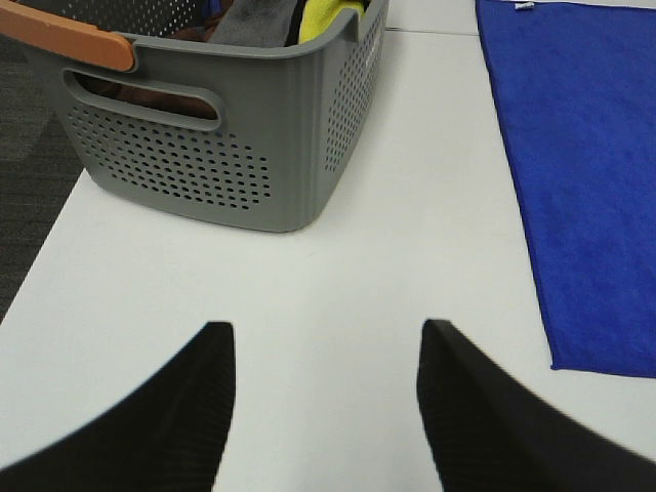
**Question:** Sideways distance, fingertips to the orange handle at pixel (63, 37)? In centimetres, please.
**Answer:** Left by 16.6 cm.

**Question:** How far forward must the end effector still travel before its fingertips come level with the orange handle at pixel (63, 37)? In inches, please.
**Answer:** 9.9 in.

